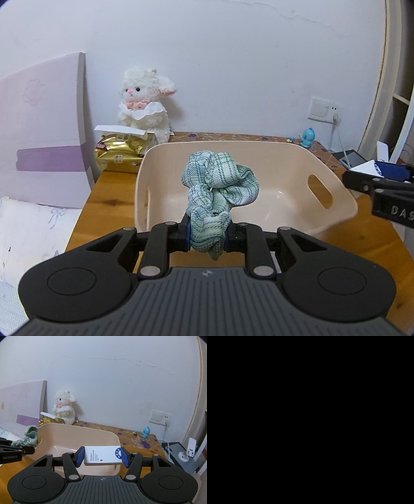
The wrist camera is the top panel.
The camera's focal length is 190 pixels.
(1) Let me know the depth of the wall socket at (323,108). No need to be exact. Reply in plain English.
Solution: The z-distance from the camera to the wall socket at (323,108) is 0.63 meters.
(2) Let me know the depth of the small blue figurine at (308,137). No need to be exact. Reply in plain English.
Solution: The z-distance from the camera to the small blue figurine at (308,137) is 0.61 meters.
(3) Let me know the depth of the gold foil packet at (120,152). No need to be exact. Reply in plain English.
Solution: The z-distance from the camera to the gold foil packet at (120,152) is 0.41 meters.
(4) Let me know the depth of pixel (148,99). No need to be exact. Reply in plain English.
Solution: The z-distance from the camera to pixel (148,99) is 0.46 meters.
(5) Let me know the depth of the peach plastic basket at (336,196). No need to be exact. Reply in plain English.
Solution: The z-distance from the camera to the peach plastic basket at (336,196) is 0.26 meters.
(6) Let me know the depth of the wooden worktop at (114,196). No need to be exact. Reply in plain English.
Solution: The z-distance from the camera to the wooden worktop at (114,196) is 0.36 meters.
